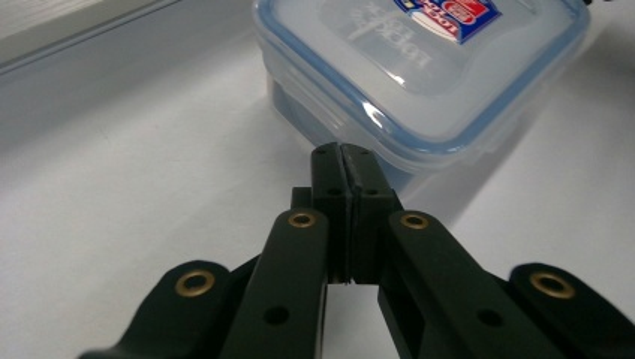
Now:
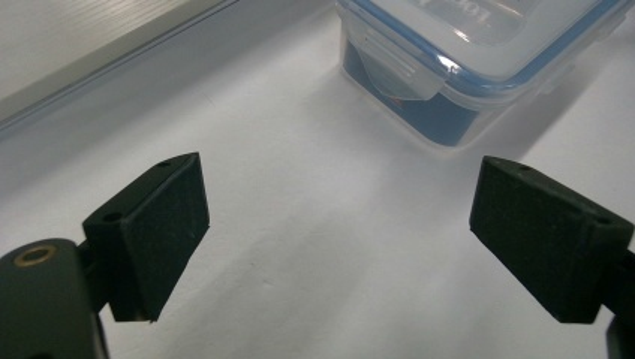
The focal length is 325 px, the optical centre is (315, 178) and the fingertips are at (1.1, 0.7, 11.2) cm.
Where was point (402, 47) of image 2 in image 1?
[328, 93]
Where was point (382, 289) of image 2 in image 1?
out of view
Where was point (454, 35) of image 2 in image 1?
[389, 81]
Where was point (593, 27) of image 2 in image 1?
[539, 78]
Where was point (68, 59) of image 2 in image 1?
out of view
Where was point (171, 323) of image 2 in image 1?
out of view
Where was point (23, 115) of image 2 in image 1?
out of view
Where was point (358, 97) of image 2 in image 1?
[288, 137]
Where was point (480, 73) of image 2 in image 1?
[417, 132]
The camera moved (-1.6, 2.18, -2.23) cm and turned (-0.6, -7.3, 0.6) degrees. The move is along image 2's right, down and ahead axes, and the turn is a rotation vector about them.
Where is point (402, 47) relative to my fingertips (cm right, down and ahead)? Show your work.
Match in image 1: (328, 93)
Lens distortion: small
Without the rotation = (328, 93) rotated by (0.6, 7.3, -0.6) degrees = (369, 88)
Parallax in y = 88 - 47 = 41 px
Pixels from centre = 88 - 178 = -90 px
Depth = (focal length * move down - pixels from centre * move ahead) / parallax = (325 * 2.18 - (-90) * (-2.23)) / 41 = (708.5 - 200.7) / 41 = 507.8 / 41 = 12.4 cm
Right of the camera = (x - centre x) * depth / focal length = (402 - 315) * 12.4 / 325 = 3.3 cm
Down from the camera = (y - centre y) * depth / focal length = (47 - 178) * 12.4 / 325 = -5.0 cm
From the fingertips = (right, down, depth) - fingertips = (3.3, -5.0, 12.4) - (1.1, 0.7, 11.2) = (2.2, -5.7, 1.2) cm
Between the fingers? no
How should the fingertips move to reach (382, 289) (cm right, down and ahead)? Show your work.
Match in image 1: out of view, so can't triangulate
Depth by eye ≈ 12.6 cm
Right of the camera = (x - centre x) * depth / focal length = (382 - 315) * 12.6 / 325 = 2.6 cm
Down from the camera = (y - centre y) * depth / focal length = (289 - 178) * 12.6 / 325 = 4.3 cm
From the fingertips = (right, down, depth) - fingertips = (2.6, 4.3, 12.6) - (1.1, 0.7, 11.2) = (1.5, 3.6, 1.4) cm
Between the fingers? no
